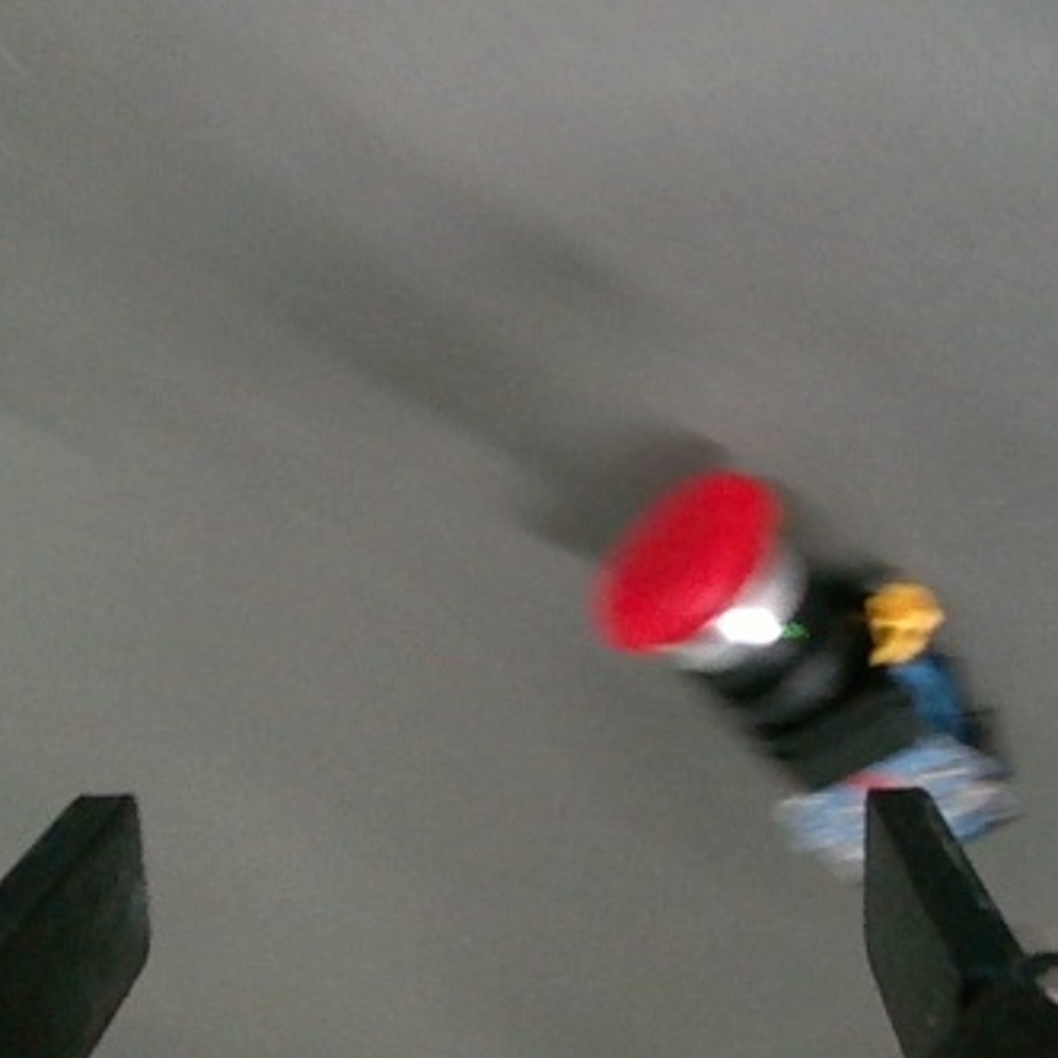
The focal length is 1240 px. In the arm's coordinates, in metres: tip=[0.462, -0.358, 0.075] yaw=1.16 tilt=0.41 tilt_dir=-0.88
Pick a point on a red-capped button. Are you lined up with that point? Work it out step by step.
Red-capped button: pixel (686, 559)
Where the gripper would land: (597, 592)
Error right in the image ≈ 0.016 m
Error up in the image ≈ 0.010 m
Image right, in the arm's axes = (cos(yaw), sin(yaw)) = (cos(1.16), sin(1.16)) = (0.399, 0.917)
Image up, in the arm's axes = (-sin(yaw), cos(yaw)) = (-0.917, 0.399)
Move = error right · image right + error up · image up = 0.016 · (0.399, 0.917) + 0.010 · (-0.917, 0.399) = (-0.003, 0.019) m
Goal = tip + move = (0.462, -0.358) + (-0.003, 0.019) = (0.459, -0.339) m
Distance to move = √((-0.003)² + 0.019²) = 0.019 m
Lined up (within 0.02 m)? 0.019 < 0.02, so yes
